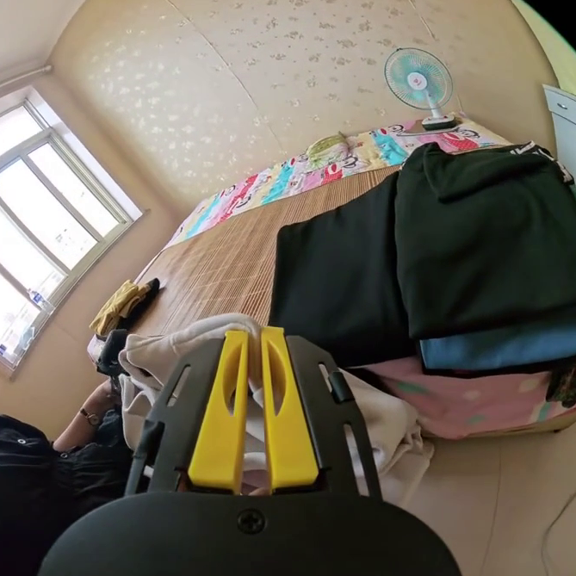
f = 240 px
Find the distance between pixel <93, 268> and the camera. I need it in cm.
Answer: 171.3 centimetres
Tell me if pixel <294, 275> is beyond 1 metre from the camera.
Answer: no
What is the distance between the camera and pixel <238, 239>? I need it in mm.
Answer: 1143 millimetres
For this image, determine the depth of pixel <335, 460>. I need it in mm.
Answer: 57 millimetres
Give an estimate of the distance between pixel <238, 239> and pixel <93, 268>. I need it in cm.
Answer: 158.7 centimetres
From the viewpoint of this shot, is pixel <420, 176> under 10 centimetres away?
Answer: no
